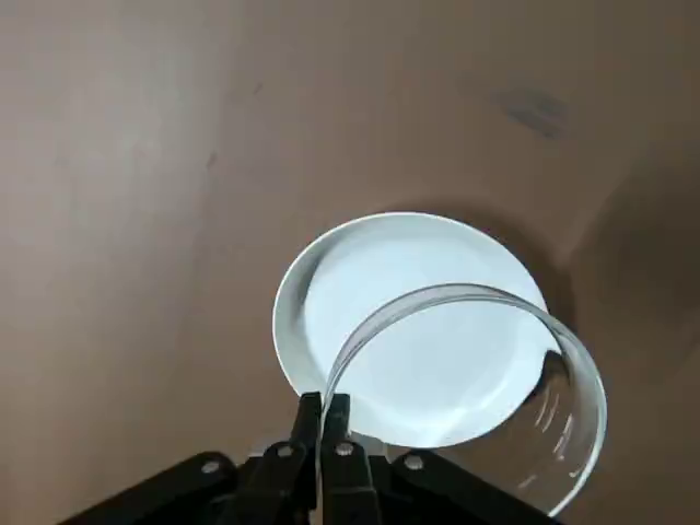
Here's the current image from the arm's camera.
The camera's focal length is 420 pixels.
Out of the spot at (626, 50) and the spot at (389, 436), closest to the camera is the spot at (626, 50).
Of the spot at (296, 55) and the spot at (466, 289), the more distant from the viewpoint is the spot at (296, 55).
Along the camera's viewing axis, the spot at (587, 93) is 22.3 centimetres out.
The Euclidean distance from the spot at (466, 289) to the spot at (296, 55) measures 16.5 centimetres.
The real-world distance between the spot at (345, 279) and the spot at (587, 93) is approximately 17.7 centimetres.
